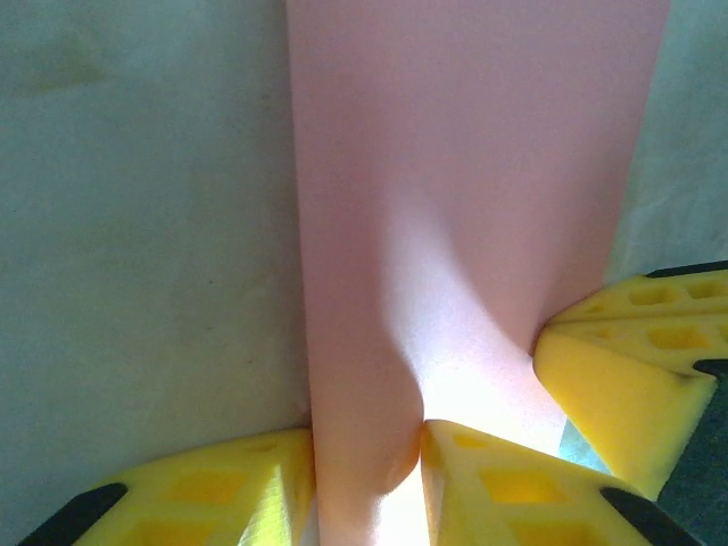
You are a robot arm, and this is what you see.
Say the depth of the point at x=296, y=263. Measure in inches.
2.8 in
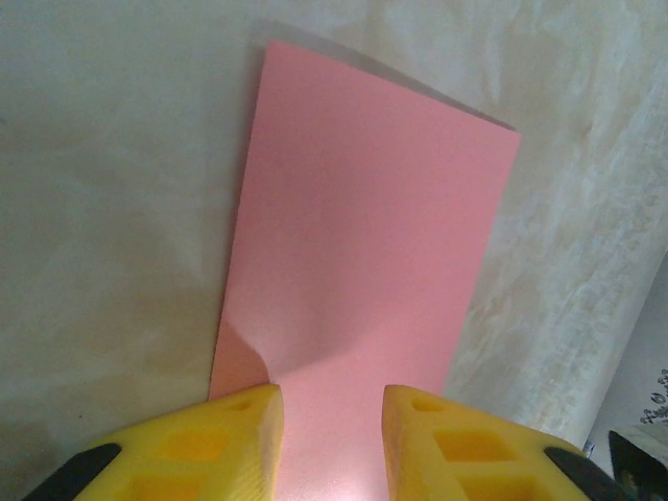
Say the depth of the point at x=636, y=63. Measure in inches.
7.3 in
